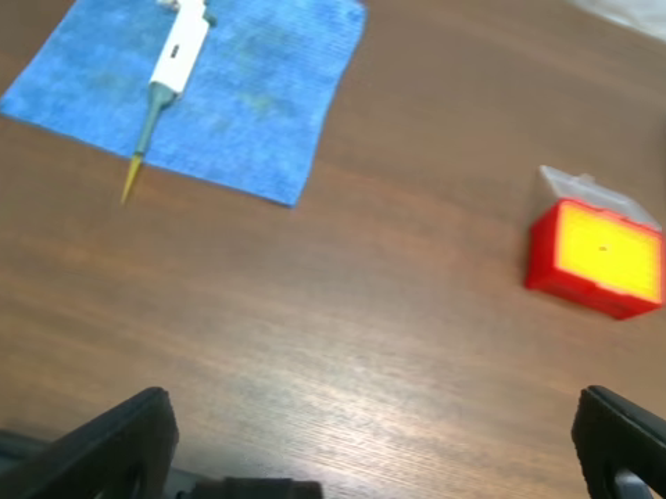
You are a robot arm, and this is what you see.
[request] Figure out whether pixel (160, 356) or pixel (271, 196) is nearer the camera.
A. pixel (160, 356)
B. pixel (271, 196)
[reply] A
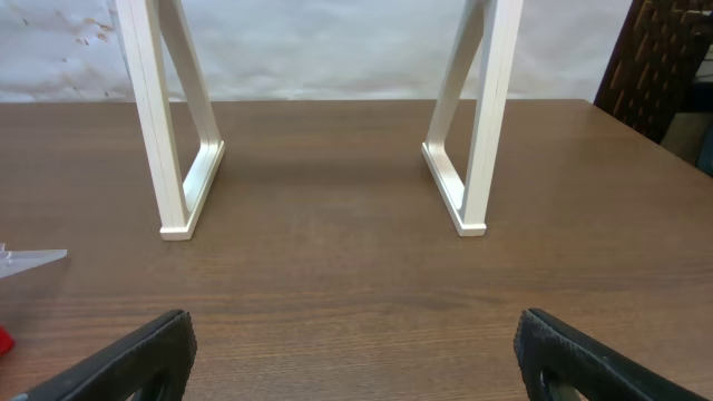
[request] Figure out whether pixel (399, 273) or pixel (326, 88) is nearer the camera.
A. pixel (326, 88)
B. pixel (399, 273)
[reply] B
